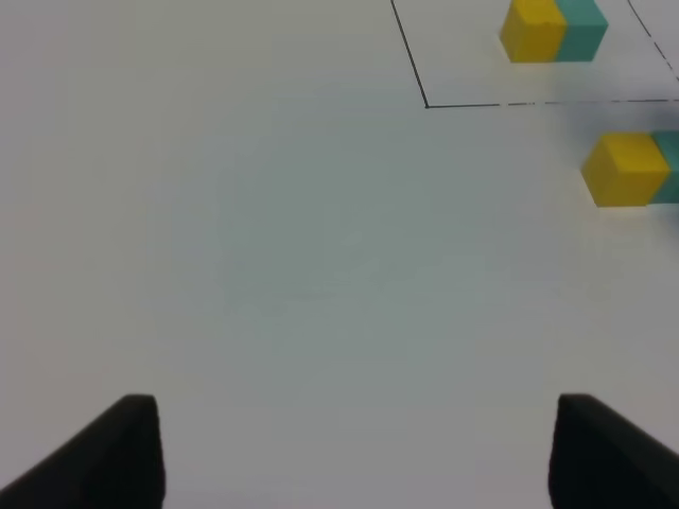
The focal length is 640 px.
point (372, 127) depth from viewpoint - 21 in.
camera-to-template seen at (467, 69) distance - 23 in.
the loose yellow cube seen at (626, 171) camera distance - 18 in.
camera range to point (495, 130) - 21 in.
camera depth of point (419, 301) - 17 in.
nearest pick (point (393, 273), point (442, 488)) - Point (442, 488).
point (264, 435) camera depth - 14 in.
